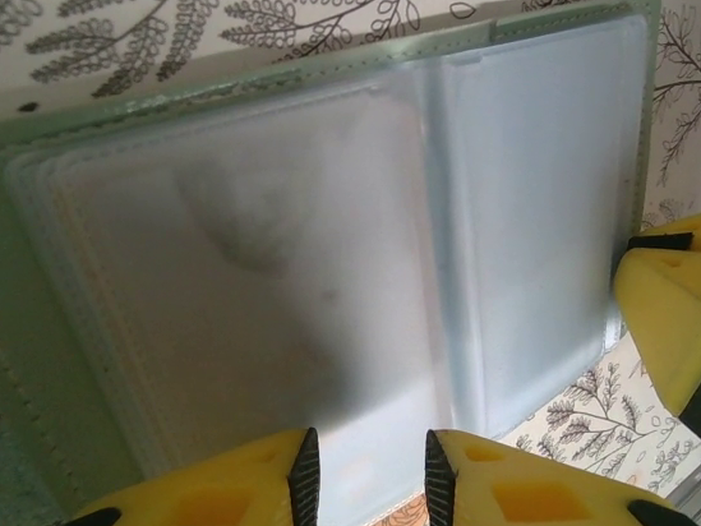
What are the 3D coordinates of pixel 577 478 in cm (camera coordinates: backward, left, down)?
(-6.9, -3.2, 3.1)

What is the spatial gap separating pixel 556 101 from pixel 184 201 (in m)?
0.088

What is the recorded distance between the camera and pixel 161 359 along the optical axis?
0.085m

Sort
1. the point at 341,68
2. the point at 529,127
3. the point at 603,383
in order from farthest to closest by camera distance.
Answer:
the point at 603,383, the point at 529,127, the point at 341,68

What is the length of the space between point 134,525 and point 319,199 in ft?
0.188

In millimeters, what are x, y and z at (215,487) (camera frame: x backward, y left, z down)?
(-71, 19, 32)

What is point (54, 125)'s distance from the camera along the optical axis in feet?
0.230

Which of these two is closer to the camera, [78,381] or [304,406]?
[78,381]

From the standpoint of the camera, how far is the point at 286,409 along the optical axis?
3.94 inches

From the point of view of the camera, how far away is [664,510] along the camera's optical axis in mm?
61

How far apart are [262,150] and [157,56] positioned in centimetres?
2.0

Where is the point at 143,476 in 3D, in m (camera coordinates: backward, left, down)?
(-0.090, 0.038, 0.039)

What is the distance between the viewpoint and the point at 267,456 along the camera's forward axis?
0.079m

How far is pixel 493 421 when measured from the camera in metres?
0.138

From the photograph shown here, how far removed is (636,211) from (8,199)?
15.7 centimetres

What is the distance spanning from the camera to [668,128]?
150mm

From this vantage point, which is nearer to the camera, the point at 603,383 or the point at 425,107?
the point at 425,107

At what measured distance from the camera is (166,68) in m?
0.075

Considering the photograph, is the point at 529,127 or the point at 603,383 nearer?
the point at 529,127

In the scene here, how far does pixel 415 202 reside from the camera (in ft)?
0.336

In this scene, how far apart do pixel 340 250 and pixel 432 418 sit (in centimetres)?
5.5

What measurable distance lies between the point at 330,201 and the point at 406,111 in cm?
2.3

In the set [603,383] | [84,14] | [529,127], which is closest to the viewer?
[84,14]
